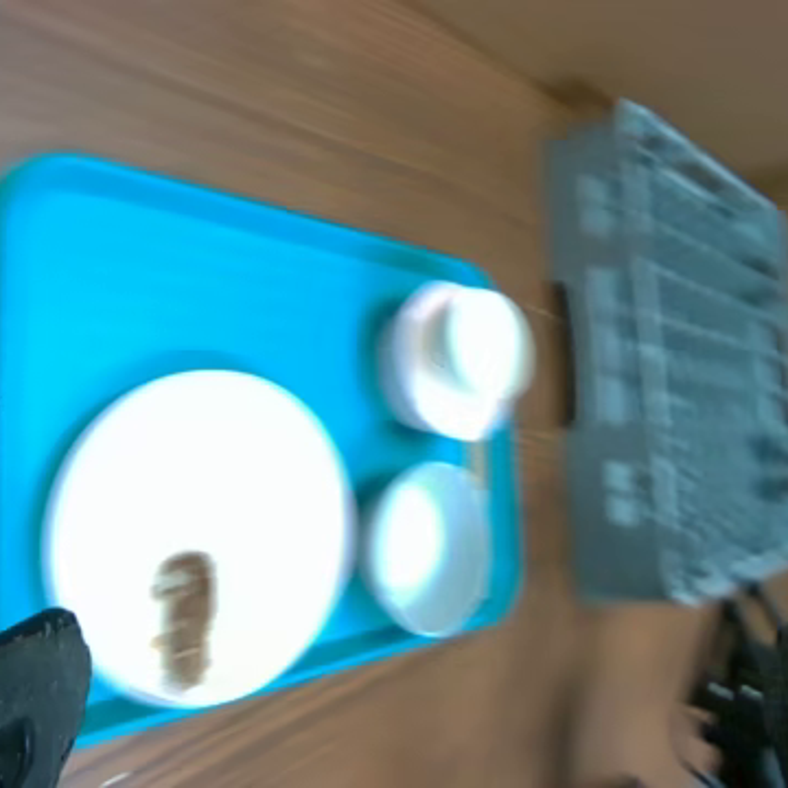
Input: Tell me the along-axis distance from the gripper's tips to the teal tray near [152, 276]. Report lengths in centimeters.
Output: 33.3
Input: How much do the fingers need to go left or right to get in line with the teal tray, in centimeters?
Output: left 16.3
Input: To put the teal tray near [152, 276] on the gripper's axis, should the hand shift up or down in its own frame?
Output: down
